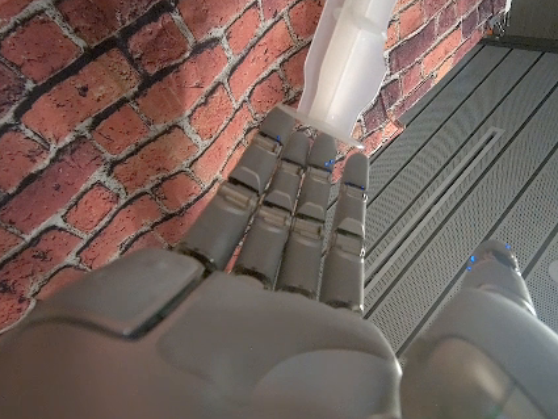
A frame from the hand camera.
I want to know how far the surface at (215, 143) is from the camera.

Roughly 62.4 centimetres.

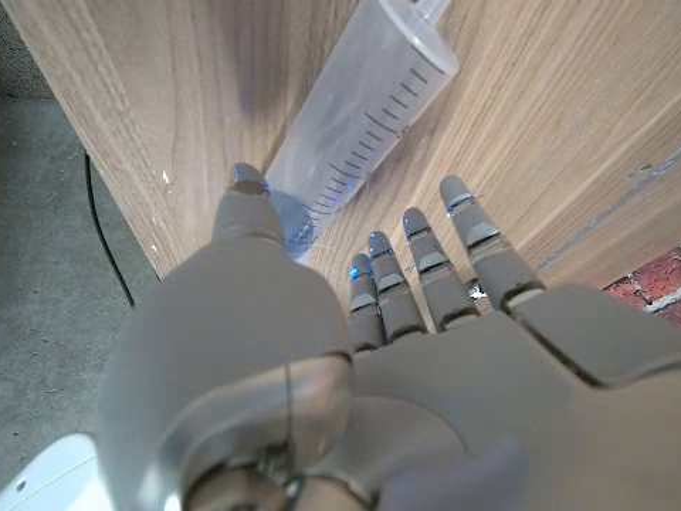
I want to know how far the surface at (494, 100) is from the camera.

Roughly 19.7 centimetres.

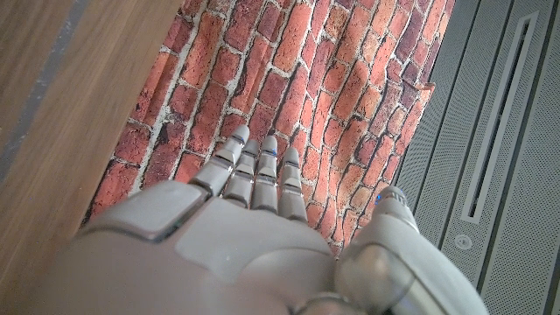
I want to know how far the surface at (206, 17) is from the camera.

Roughly 50.2 centimetres.

